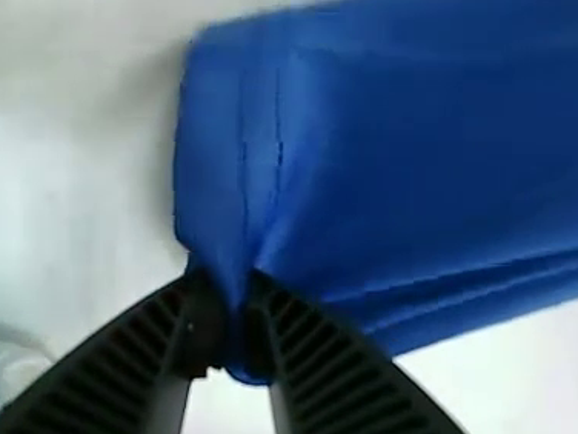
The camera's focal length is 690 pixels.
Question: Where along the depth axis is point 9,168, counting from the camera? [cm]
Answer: Point 9,168 sits about 17.6 cm away.

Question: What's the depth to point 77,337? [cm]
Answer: About 19.9 cm.

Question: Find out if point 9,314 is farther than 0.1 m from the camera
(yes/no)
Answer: Yes

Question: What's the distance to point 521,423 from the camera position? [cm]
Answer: Maybe 21.8 cm.

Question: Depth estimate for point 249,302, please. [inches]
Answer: Close to 5.0 in.

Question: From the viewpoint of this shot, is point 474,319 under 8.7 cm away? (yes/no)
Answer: No

